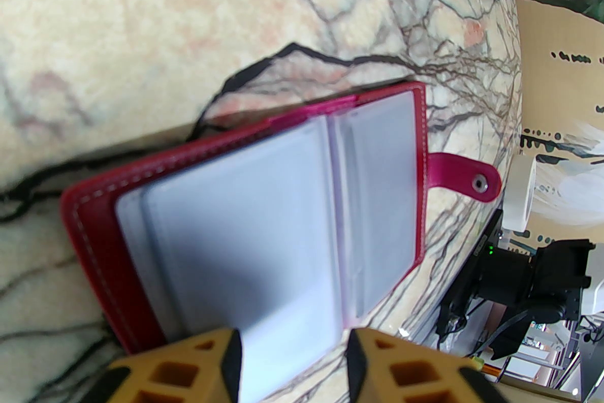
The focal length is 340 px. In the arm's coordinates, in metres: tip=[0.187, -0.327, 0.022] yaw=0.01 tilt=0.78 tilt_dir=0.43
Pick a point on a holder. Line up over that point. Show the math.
Holder: at (97, 239)
Spot straight below the gripper: (260, 319)
Error right in the picture ≈ -0.043 m
Error up in the picture ≈ 0.036 m
Picture right, in the arm's axes = (cos(yaw), sin(yaw)) = (cos(0.01), sin(0.01)) = (1.000, 0.010)
Picture up, in the arm's axes = (-sin(yaw), cos(yaw)) = (-0.010, 1.000)
Move = error right × picture right + error up × picture up = -0.043 × (1.000, 0.010) + 0.036 × (-0.010, 1.000) = (-0.043, 0.036) m
New position = tip + move = (0.187, -0.327) + (-0.043, 0.036) = (0.144, -0.291) m
Distance to move = √((-0.043)² + 0.036²) = 0.056 m
Lined up before the move (within 0.02 m)? 0.056 ≥ 0.02, so no
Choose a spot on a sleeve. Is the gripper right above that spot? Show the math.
Sleeve: at (244, 239)
Spot straight below the gripper: (260, 319)
Error right in the picture ≈ -0.005 m
Error up in the picture ≈ 0.028 m
Picture right, in the arm's axes = (cos(yaw), sin(yaw)) = (cos(0.01), sin(0.01)) = (1.000, 0.010)
Picture up, in the arm's axes = (-sin(yaw), cos(yaw)) = (-0.010, 1.000)
Move = error right × picture right + error up × picture up = -0.005 × (1.000, 0.010) + 0.028 × (-0.010, 1.000) = (-0.005, 0.028) m
New position = tip + move = (0.187, -0.327) + (-0.005, 0.028) = (0.182, -0.299) m
Distance to move = √((-0.005)² + 0.028²) = 0.028 m
Lined up (within 0.02 m)? 0.028 ≥ 0.02, so no
